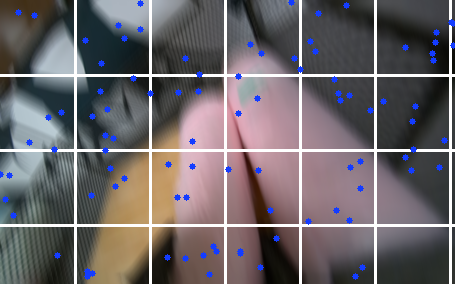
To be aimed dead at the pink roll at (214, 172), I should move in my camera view up.
